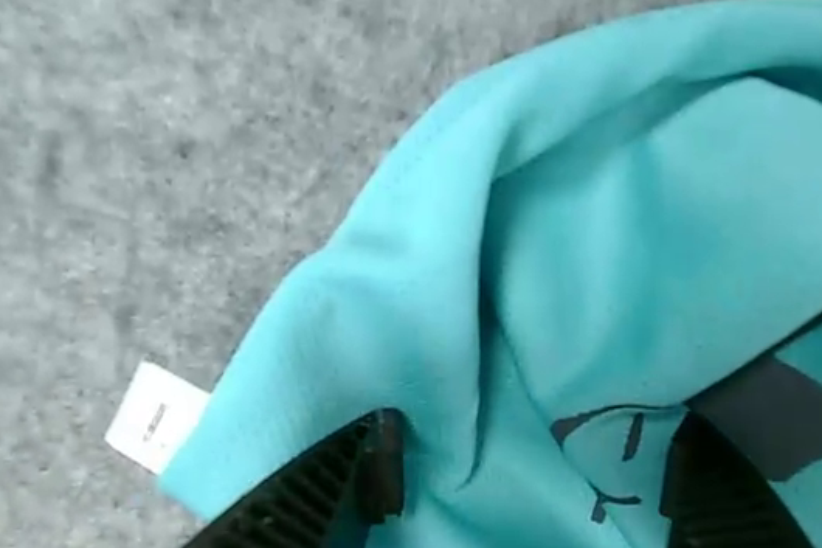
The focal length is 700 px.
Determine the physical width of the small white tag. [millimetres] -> roughly 13 mm
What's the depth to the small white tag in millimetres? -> Estimated at 130 mm.
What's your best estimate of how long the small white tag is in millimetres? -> It's about 18 mm long.
